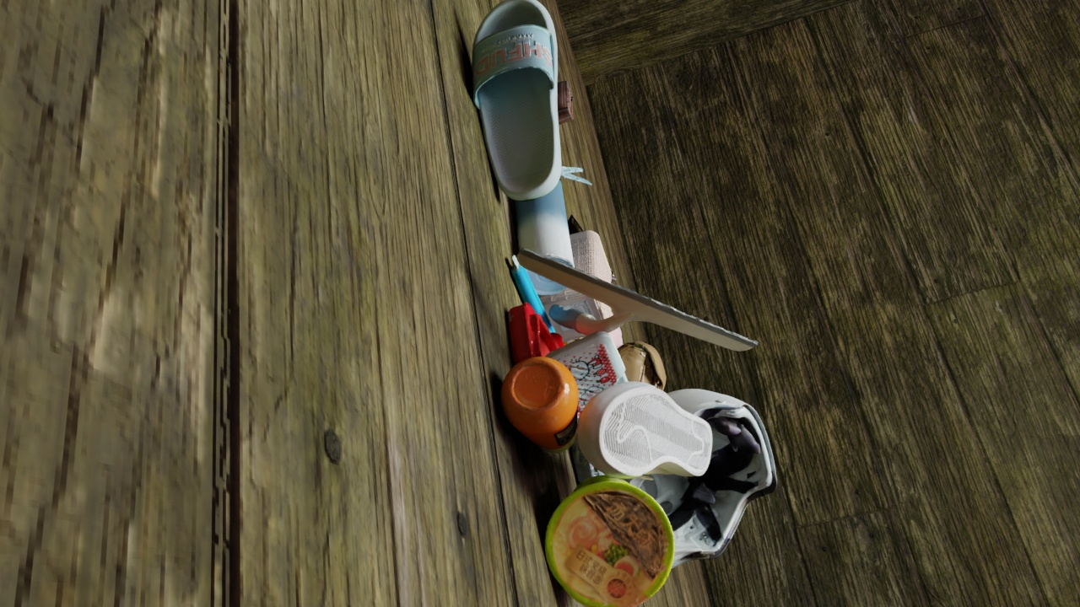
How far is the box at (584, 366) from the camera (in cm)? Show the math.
Opposite edges: (529, 304), (529, 439)
Real span across the view: about 14.3 cm
Span in pixels = 439 - 304 = 135 px
Focal length: about 770 px
Depth = focal length * real span / span in pixels = 770 * 14.3 / 135 = 81.6 cm
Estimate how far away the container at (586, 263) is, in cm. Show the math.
Opposite edges: (597, 232), (614, 344)
Real span across the view: about 14.3 cm
Span in pixels = sqrt((614 - 597)^2 + (344 - 232)^2) = 113 px
Depth = focal length * real span / span in pixels = 770 * 14.3 / 113 = 97.4 cm
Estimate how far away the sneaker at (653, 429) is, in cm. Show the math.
Opposite edges: (577, 429), (711, 429)
Real span across the view: about 13.2 cm
Span in pixels = 711 - 577 = 134 px
Depth = focal length * real span / span in pixels = 770 * 13.2 / 134 = 75.9 cm
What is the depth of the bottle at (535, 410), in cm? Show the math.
Opposite edges: (545, 357), (545, 450)
Real span across the view: about 8.5 cm
Span in pixels = 450 - 357 = 93 px
Depth = focal length * real span / span in pixels = 770 * 8.5 / 93 = 70.4 cm
